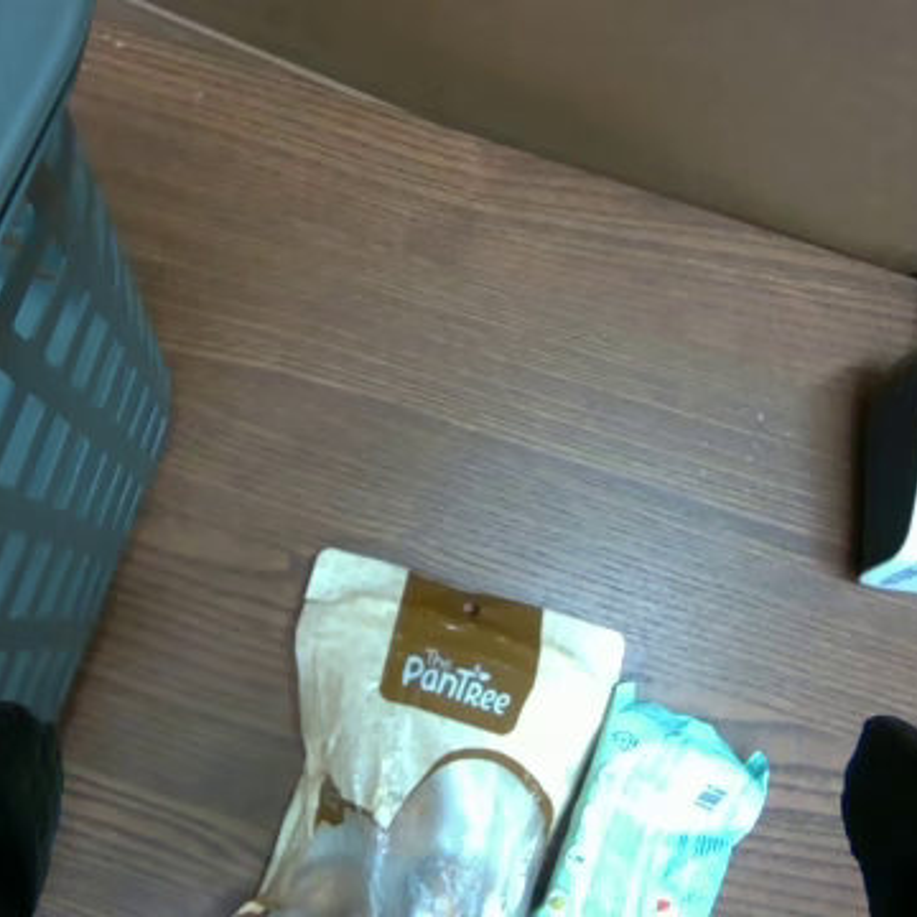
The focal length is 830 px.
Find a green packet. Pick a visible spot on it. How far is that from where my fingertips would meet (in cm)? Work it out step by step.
Where the fingertips would meet: at (437, 754), depth ≈ 9.5 cm
Green packet: at (673, 798), depth ≈ 37.4 cm
Forward = object depth - fingertip depth = 37.4 - 9.5 = 27.9 cm
Right of the fingertips ≈ 10.4 cm
Down from the fingertips ≈ 11.9 cm
Distance = √(forward² + right² + down²) = √(27.9² + 10.4² + 11.9²) = 32.1 cm
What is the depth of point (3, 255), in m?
0.197
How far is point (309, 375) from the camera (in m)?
0.431
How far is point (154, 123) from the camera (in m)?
0.459
